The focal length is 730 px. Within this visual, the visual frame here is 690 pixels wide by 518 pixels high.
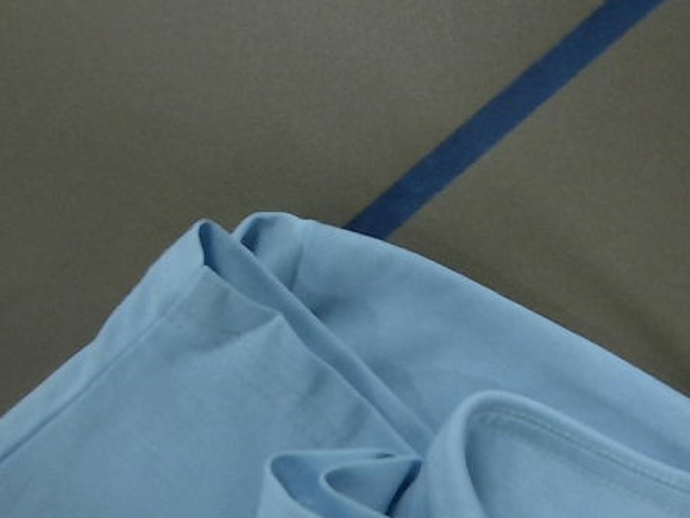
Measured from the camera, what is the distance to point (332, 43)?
204 millimetres

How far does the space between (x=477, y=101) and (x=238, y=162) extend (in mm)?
68

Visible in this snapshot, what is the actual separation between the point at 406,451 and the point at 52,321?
106 mm

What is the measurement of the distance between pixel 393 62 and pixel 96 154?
0.088 meters

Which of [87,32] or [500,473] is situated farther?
[87,32]

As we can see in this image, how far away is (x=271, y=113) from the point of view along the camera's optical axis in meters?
0.205

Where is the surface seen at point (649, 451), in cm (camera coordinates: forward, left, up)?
(18.4, -8.0, -5.0)

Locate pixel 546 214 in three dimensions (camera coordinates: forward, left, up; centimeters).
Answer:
(19.3, -5.4, 1.2)

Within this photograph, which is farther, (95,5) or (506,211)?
(95,5)

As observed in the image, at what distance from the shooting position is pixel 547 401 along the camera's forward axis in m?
0.188

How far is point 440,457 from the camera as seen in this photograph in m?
0.177

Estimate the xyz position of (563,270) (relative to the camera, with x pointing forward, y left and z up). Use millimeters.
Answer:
(191, -58, -3)

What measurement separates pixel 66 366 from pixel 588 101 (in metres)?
0.161

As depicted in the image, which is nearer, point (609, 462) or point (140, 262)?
point (609, 462)

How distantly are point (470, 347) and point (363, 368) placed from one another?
29 millimetres

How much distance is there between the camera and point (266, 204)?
0.203 m

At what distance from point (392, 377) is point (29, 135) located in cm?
12.5

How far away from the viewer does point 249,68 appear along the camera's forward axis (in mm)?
207

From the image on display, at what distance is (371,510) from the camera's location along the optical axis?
0.568 feet

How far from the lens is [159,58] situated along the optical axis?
0.211 m

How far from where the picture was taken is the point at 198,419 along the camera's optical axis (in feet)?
0.657
